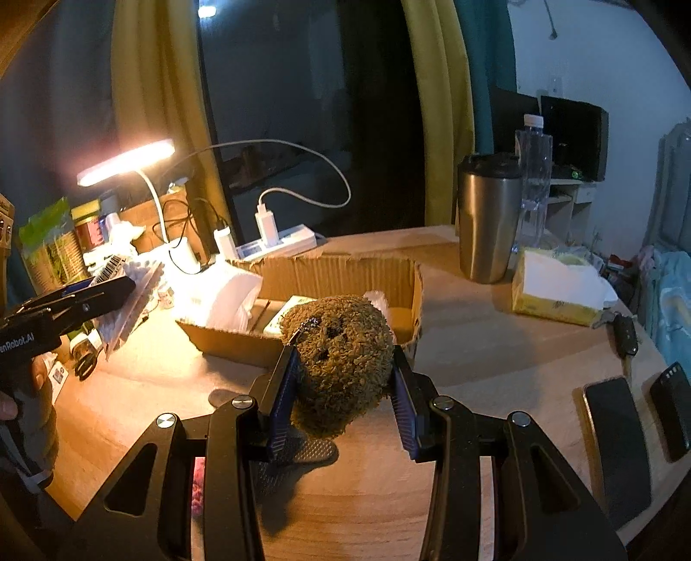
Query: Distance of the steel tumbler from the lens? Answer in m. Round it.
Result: 0.28
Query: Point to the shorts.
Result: not found
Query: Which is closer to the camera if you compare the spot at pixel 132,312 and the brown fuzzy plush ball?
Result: brown fuzzy plush ball
